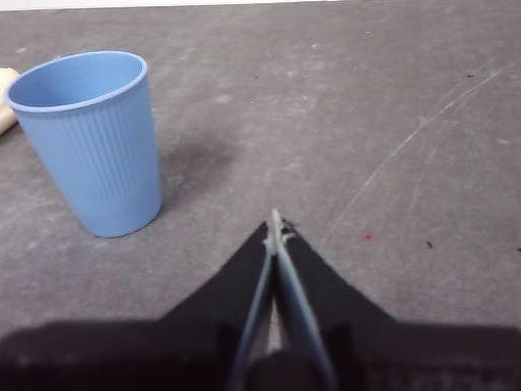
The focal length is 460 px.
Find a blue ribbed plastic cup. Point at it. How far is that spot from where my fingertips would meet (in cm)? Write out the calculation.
Where the fingertips would meet: pixel (275, 232), depth ~ 13.4 cm
Blue ribbed plastic cup: pixel (89, 140), depth ~ 26.9 cm
Forward = object depth - fingertip depth = 26.9 - 13.4 = 13.5 cm
Right of the fingertips ~ -10.9 cm
Down from the fingertips ~ -2.8 cm
Distance = sqrt(forward**2 + right**2 + down**2) = sqrt(13.5**2 + (-10.9)**2 + (-2.8)**2) = 17.6 cm
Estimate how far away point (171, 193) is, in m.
0.350
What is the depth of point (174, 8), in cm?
76.0
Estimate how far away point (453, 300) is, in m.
0.247
